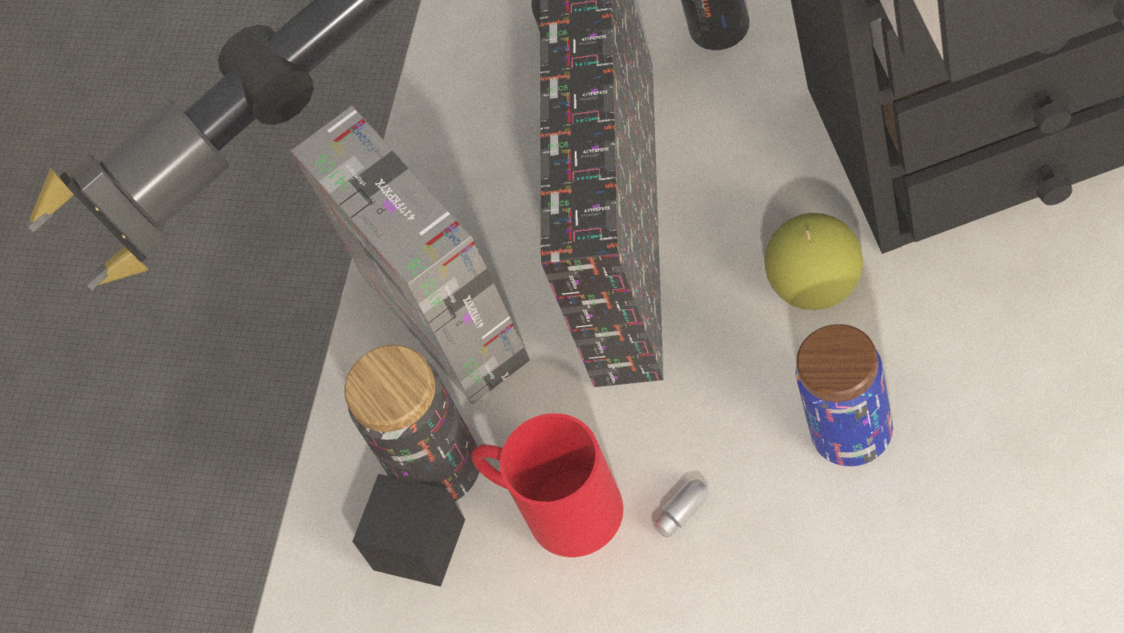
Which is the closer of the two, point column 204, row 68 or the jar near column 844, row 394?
jar near column 844, row 394
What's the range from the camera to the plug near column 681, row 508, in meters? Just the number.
1.69
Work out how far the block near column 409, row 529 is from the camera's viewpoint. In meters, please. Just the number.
1.69
